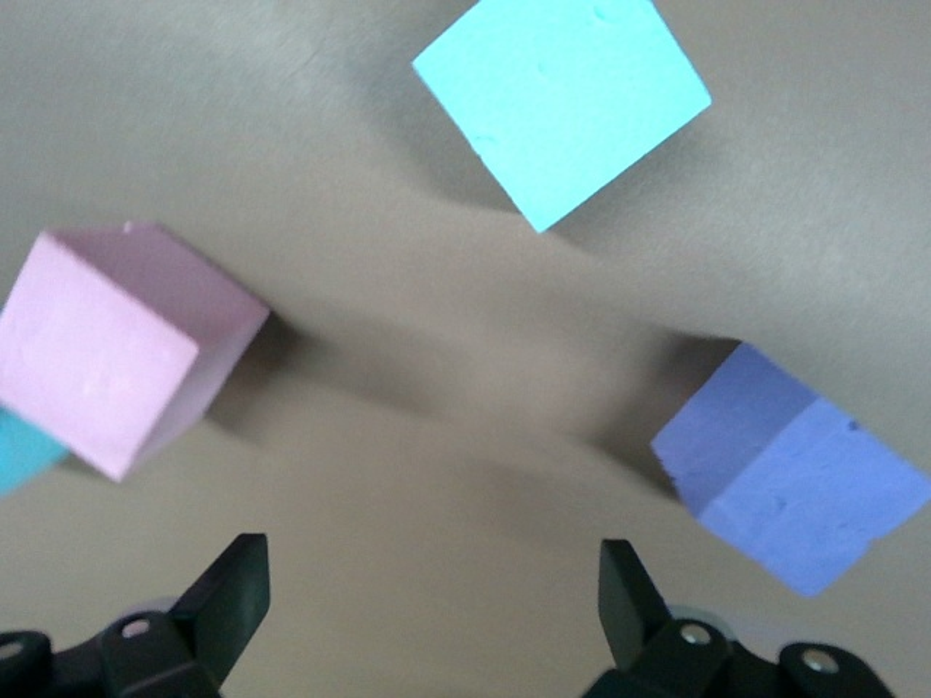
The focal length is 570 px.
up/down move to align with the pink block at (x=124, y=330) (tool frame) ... 6.8 centimetres up
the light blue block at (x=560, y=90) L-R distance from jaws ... 3.5 centimetres to the right
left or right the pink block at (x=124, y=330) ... Left
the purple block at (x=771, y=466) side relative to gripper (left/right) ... Right
